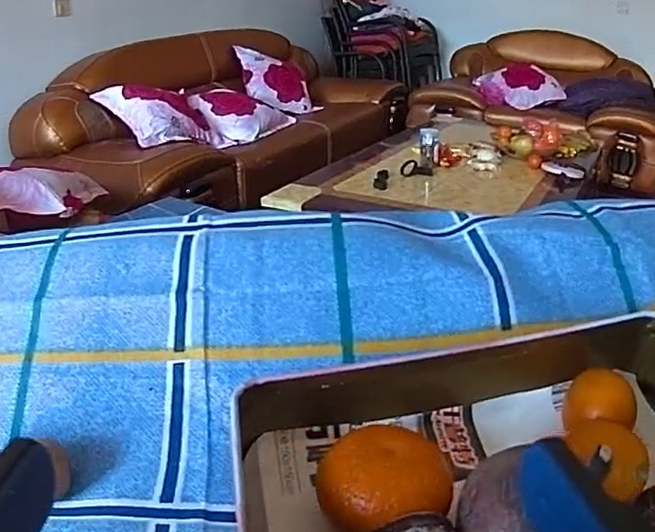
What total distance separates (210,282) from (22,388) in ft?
0.354

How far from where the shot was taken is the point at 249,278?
27.7 centimetres

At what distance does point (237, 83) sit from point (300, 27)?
4.274 feet

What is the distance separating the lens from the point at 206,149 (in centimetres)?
201.9

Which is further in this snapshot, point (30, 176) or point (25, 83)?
point (25, 83)

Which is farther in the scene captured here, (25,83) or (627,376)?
(25,83)

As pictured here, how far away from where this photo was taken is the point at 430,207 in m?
1.421

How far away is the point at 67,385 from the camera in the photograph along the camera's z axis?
0.239 meters

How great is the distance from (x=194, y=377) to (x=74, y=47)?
8.679ft

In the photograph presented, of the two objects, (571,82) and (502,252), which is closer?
(502,252)

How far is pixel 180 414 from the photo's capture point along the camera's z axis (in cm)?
23.7

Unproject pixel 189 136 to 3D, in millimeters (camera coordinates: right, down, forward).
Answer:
(-535, -511, 2113)

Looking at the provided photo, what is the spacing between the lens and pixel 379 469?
17.4 centimetres

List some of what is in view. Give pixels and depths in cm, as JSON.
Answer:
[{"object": "purple fruit", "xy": [497, 526], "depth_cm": 14.9}, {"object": "cluttered coffee table", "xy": [446, 180], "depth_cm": 160.5}, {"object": "blue checked cloth", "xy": [137, 297], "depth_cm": 26.8}]

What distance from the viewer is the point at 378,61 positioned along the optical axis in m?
3.629

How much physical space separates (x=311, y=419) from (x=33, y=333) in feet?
0.486

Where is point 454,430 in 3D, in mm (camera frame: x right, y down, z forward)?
(55, 70, 229)

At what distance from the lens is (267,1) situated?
3510mm
